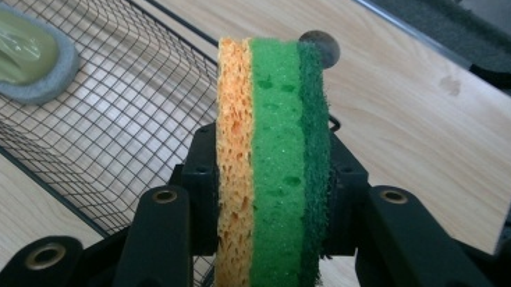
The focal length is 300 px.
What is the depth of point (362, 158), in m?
0.304
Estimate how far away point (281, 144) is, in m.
0.073
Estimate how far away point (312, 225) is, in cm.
7.1
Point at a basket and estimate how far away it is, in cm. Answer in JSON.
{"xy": [98, 144], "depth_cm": 28.4}
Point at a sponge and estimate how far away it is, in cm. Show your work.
Pixel: (272, 131)
Edge pixels: (219, 166), (328, 167)
Span in pixels = sqrt((328 - 219)^2 + (167 - 166)^2) = 109 px
Actual span: about 2.7 cm
Depth = focal length * actual span / span in pixels = 300 * 2.7 / 109 = 7.4 cm
